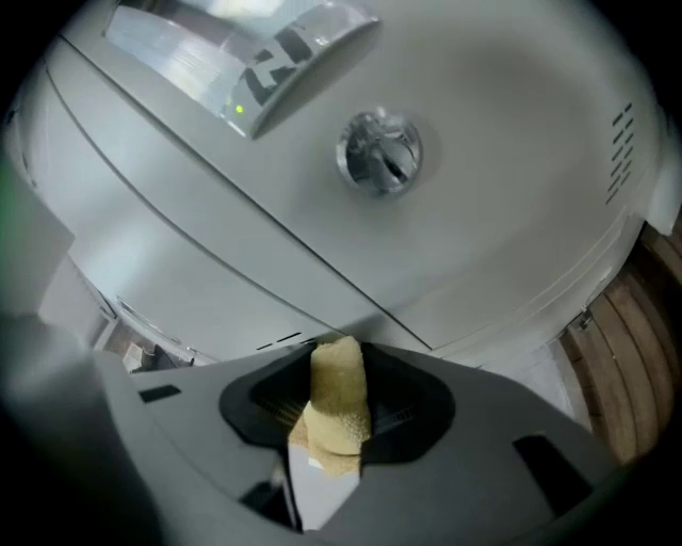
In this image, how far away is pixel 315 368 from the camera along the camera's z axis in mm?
94

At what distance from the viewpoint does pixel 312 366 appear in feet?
0.314

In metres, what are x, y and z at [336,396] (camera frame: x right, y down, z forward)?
(-0.002, 0.078, 0.081)

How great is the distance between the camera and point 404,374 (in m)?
0.067

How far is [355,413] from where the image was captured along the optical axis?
0.080 metres

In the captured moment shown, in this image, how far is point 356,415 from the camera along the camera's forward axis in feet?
0.263

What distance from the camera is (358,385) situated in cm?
8.9

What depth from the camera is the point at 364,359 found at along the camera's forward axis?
99 mm

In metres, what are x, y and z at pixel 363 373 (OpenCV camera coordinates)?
(0.017, 0.071, 0.094)

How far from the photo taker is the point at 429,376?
57mm
